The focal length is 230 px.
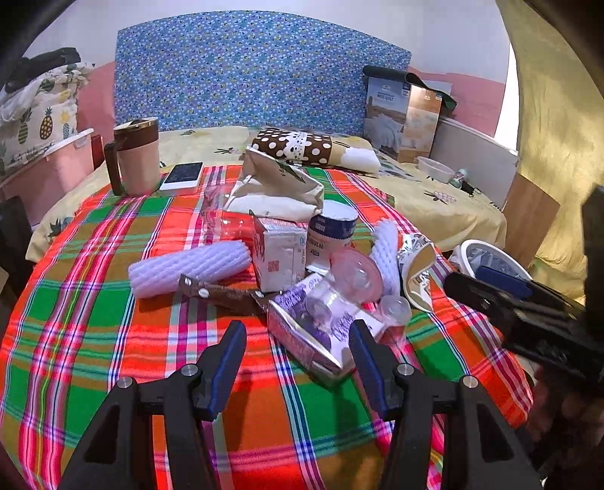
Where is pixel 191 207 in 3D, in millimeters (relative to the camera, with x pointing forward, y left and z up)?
(304, 157, 83)

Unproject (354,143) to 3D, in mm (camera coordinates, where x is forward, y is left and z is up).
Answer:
(818, -217, 484)

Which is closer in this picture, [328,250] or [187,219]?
[328,250]

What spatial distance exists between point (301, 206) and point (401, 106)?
4.071 feet

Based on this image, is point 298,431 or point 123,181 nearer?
point 298,431

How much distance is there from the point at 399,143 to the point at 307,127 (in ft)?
1.923

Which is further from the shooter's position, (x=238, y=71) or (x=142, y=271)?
(x=238, y=71)

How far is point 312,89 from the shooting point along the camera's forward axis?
1.130 metres

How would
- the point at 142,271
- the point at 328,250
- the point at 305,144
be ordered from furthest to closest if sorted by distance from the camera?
the point at 305,144 > the point at 328,250 > the point at 142,271

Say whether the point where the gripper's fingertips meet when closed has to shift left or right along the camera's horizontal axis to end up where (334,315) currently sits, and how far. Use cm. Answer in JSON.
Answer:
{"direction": "right", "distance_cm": 2.4}

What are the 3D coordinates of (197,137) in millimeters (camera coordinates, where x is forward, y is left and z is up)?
(984, 525, 658)

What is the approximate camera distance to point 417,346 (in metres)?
0.179

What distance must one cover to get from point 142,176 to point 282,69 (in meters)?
1.228

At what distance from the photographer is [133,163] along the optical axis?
287mm

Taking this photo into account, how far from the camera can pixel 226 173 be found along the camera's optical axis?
0.406m

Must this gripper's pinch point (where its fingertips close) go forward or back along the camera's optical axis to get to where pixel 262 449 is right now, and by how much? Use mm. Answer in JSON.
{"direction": "back", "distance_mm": 24}

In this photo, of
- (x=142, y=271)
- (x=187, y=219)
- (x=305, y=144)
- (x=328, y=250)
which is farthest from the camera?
(x=305, y=144)

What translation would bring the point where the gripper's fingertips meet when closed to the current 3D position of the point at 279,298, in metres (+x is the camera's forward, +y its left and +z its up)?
(0.030, 0.014, 0.011)

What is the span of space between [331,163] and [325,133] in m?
0.720

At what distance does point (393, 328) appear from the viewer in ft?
0.532

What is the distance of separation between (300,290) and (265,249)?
40 mm

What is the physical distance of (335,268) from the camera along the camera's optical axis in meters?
0.165

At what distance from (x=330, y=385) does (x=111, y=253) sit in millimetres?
272

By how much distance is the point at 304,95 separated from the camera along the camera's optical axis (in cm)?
115.4

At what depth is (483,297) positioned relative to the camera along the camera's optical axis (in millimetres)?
105

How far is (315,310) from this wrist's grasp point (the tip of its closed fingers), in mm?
30

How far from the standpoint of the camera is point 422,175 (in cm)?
100.0
